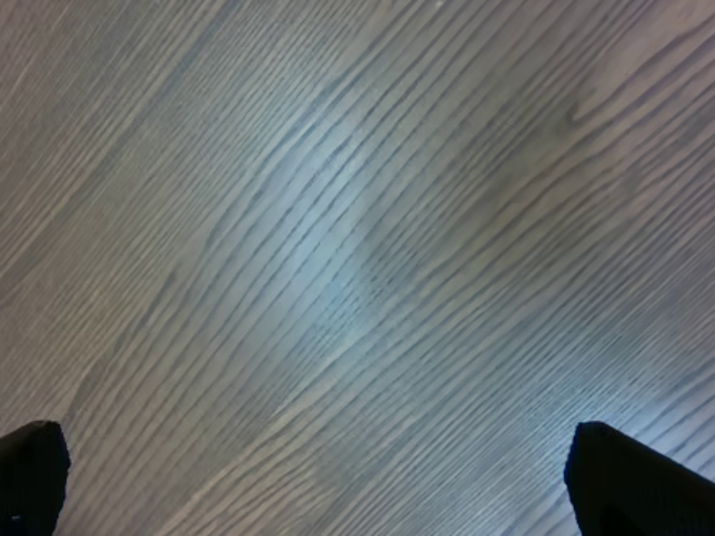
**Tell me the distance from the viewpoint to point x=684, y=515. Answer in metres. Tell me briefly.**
In camera coordinates, point x=684, y=515 has a depth of 0.070 m.

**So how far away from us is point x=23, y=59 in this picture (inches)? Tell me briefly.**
The range from the camera to point x=23, y=59 is 13.4 in.

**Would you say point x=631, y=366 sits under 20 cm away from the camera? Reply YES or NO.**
NO

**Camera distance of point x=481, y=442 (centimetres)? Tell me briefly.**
Point x=481, y=442 appears at a camera distance of 35.4 cm.

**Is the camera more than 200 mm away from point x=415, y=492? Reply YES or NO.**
YES

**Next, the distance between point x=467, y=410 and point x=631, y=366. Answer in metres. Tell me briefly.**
Between point x=467, y=410 and point x=631, y=366, the distance is 0.102 m.

